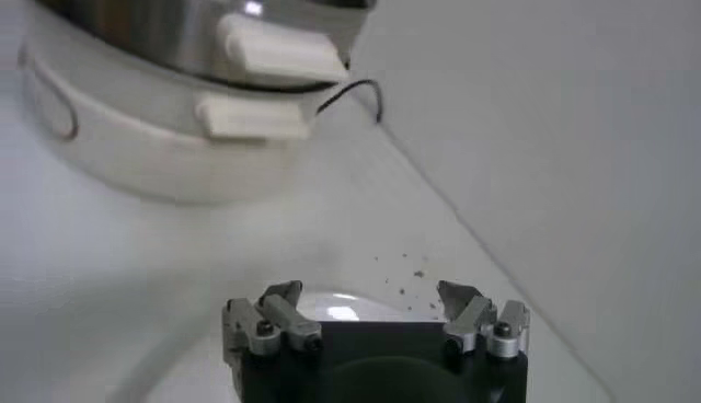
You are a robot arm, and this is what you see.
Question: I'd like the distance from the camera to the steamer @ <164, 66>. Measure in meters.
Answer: The steamer @ <164, 66> sits about 0.241 m away.

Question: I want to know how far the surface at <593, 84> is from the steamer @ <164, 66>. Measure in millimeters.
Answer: Looks like 431 mm.

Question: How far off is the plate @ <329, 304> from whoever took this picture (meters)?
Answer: Roughly 0.332 m from the viewpoint.

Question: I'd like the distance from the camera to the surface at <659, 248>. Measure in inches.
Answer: Estimated at 14.5 in.

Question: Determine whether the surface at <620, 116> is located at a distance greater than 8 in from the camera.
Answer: yes

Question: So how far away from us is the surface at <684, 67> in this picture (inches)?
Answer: Estimated at 13.5 in.

